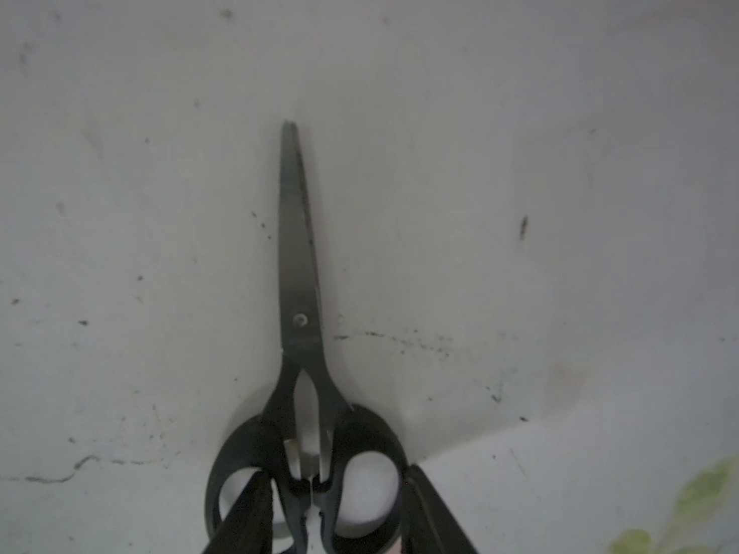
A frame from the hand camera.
* **distance, fingertips to the scissors near (298, 292):** 5 cm.
